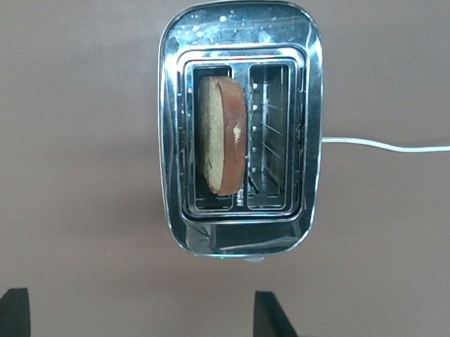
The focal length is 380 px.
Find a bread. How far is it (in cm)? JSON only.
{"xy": [222, 105], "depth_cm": 31.3}
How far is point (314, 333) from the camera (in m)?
0.61
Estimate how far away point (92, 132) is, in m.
0.56
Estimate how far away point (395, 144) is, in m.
0.54
